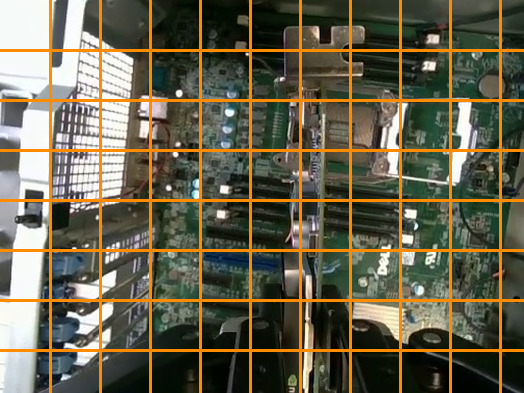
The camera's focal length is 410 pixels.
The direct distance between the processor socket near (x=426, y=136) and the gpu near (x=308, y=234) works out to 8.4 inches.
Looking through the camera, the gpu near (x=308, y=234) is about 6.0 inches away.
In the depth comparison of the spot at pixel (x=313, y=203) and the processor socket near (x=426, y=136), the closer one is the spot at pixel (x=313, y=203).
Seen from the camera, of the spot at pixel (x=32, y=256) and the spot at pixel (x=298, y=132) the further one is the spot at pixel (x=298, y=132).
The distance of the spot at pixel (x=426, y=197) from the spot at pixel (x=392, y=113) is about 2.9 inches.
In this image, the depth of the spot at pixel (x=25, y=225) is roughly 8.1 inches.
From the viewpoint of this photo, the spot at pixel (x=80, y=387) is 3.2 inches away.
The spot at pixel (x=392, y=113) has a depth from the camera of 12.5 inches.
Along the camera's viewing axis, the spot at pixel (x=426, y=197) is 12.8 inches out.
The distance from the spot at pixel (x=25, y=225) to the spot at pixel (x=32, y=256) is 0.6 inches.
